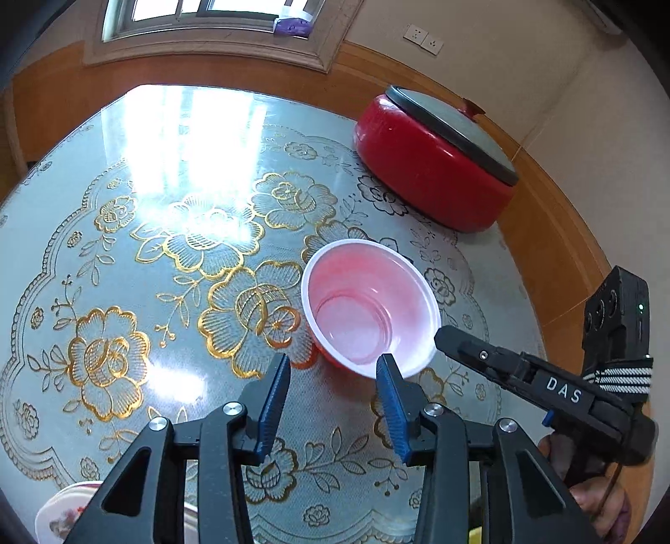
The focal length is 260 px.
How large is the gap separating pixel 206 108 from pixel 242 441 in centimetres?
54.3

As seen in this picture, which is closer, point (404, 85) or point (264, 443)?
point (264, 443)

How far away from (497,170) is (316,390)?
39.7 centimetres

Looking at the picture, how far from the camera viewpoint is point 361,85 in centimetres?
86.1

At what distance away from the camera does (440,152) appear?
1.001ft

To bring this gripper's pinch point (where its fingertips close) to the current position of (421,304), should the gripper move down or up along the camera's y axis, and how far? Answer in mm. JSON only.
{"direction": "up", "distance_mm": 24}

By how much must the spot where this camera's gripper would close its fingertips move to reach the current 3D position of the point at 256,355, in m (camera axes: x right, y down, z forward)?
(-0.060, 0.015, 0.061)

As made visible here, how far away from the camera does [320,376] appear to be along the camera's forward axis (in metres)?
0.202

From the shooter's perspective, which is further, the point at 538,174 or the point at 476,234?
the point at 538,174

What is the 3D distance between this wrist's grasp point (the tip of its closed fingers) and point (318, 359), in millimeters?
82

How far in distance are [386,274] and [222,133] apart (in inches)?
13.49

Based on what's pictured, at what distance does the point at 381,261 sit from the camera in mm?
222

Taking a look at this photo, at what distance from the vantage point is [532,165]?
3.157 ft

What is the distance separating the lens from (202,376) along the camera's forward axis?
167mm

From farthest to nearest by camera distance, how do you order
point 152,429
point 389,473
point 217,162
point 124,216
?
point 217,162 → point 124,216 → point 389,473 → point 152,429

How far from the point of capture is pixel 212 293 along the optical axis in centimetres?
20.3

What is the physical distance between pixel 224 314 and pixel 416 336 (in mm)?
159

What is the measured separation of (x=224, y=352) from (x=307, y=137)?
393 millimetres

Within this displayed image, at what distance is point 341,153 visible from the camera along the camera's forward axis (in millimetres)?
406

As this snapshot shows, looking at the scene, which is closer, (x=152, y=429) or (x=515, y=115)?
(x=152, y=429)

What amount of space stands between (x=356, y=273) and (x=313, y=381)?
9.9 centimetres

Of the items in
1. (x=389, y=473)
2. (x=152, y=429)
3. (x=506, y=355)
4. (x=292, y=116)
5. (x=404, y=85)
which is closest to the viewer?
(x=152, y=429)

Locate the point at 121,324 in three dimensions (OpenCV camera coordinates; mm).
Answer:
(-173, 27, 156)

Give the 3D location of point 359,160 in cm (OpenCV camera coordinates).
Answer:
(4.6, -23.5, 41.6)

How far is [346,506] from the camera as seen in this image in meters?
0.150

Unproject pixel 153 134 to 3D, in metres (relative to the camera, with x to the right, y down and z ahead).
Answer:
(-0.287, -0.252, 0.277)

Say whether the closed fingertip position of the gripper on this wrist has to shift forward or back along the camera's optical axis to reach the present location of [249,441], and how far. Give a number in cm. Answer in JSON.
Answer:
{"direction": "back", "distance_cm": 6.2}
